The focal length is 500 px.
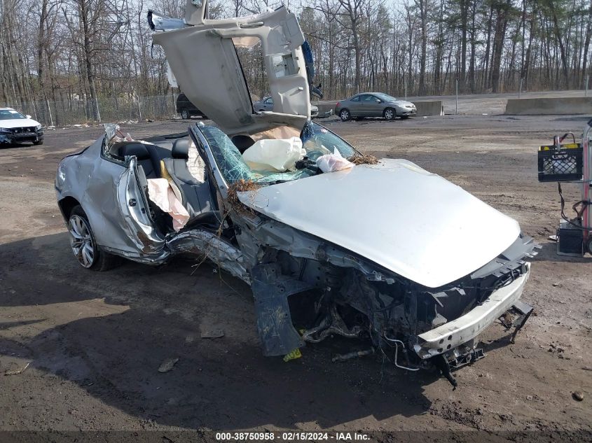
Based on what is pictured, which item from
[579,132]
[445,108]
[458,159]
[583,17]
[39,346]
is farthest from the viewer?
[583,17]

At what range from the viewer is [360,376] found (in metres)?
3.58

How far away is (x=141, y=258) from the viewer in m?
5.22

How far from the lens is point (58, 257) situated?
6.59 meters

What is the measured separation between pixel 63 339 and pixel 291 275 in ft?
6.97

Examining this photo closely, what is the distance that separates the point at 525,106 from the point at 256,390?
24038mm

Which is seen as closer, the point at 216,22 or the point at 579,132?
the point at 216,22

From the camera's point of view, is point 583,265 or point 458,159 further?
point 458,159

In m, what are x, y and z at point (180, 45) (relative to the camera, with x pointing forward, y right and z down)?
(6.25, -1.44, -2.20)

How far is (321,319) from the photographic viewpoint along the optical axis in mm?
3887

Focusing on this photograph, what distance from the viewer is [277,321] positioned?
3.71 meters

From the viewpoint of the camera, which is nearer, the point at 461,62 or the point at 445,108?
the point at 445,108

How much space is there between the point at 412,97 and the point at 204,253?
44433mm

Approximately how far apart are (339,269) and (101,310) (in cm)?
264

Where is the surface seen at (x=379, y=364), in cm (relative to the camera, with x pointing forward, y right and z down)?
(373, 62, 106)

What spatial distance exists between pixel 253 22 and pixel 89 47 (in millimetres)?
33744

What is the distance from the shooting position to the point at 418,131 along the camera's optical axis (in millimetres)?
18922

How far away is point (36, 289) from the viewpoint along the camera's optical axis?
5.51 m

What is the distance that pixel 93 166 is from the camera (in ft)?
18.9

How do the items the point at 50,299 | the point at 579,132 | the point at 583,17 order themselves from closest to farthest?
the point at 50,299
the point at 579,132
the point at 583,17

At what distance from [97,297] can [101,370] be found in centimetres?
151

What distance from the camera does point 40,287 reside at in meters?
5.55

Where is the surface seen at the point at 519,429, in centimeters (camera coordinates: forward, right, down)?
(301, 134, 125)
